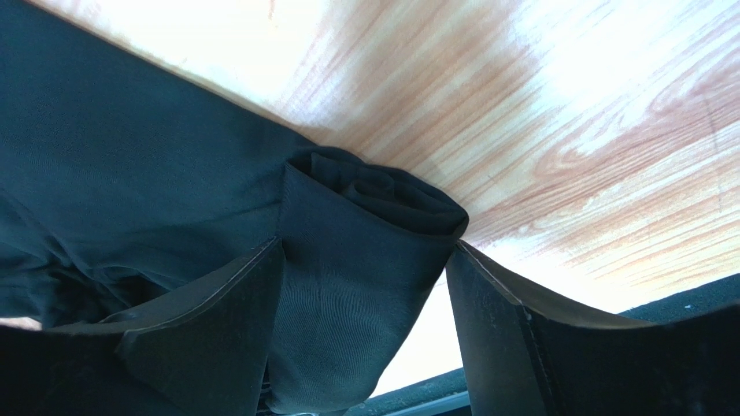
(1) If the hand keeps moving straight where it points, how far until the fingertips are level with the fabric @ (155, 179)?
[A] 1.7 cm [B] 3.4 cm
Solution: B
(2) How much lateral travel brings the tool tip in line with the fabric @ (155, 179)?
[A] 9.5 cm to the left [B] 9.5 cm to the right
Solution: A
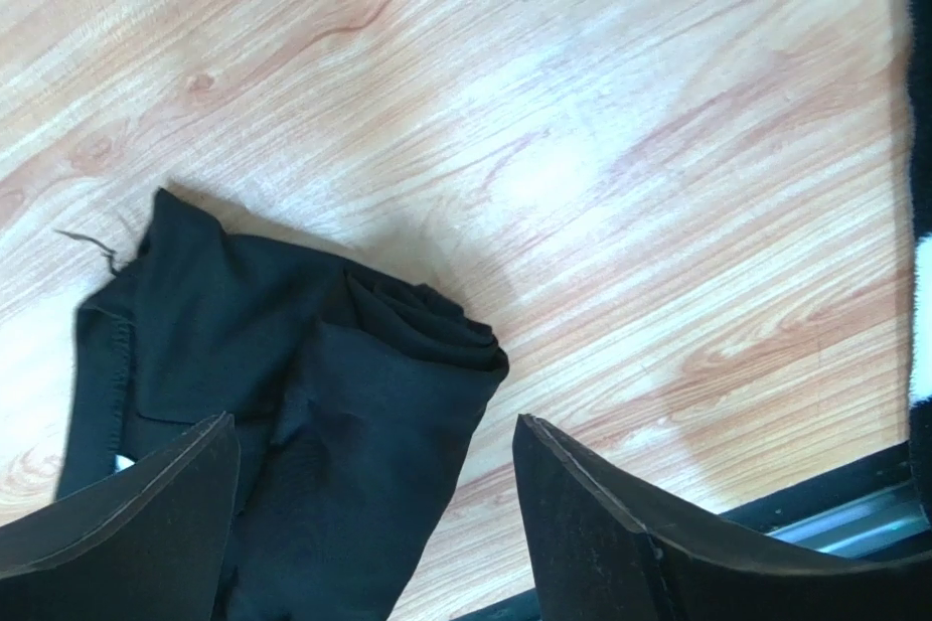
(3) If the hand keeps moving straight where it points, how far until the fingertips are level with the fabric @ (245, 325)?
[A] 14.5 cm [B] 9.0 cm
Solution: B
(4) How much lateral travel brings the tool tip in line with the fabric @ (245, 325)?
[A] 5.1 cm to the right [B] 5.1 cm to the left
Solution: B
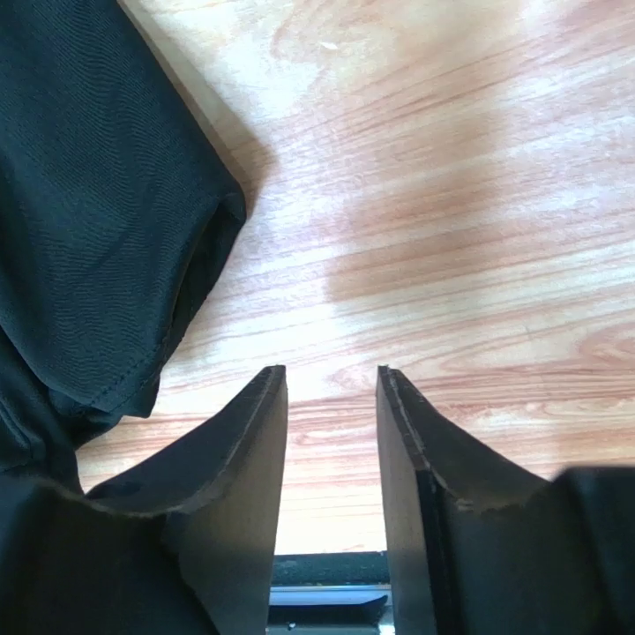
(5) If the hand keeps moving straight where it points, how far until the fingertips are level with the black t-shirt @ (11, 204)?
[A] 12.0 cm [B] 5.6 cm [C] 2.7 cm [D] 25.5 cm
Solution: B
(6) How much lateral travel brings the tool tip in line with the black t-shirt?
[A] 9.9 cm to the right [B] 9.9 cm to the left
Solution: B
